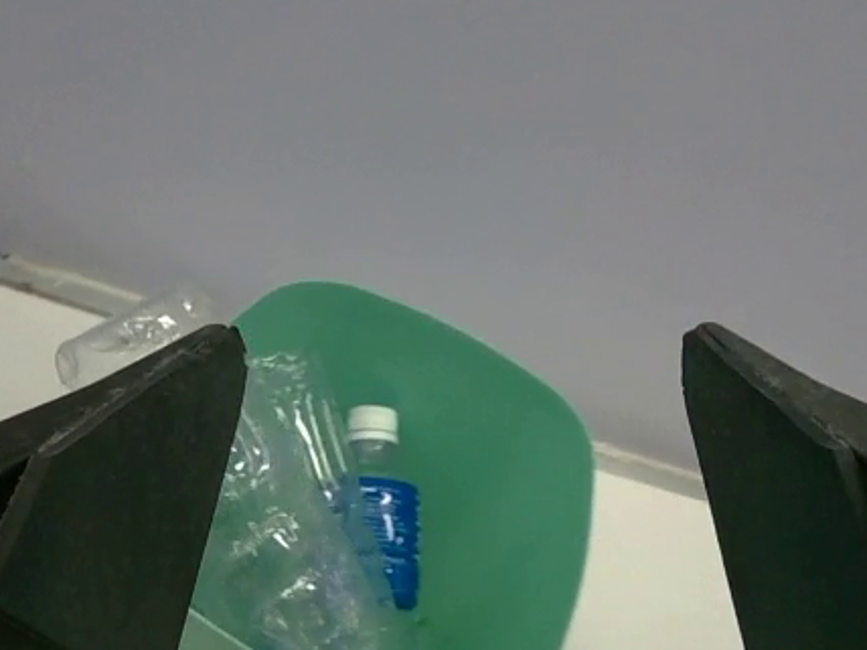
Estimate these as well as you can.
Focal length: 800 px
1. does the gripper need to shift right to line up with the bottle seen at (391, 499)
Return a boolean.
false
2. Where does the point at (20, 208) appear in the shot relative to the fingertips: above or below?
above
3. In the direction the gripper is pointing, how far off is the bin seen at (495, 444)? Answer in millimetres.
127 millimetres
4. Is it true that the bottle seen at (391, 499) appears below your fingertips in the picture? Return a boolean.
true
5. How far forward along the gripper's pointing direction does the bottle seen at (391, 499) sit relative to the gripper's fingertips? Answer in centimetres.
9.4 centimetres
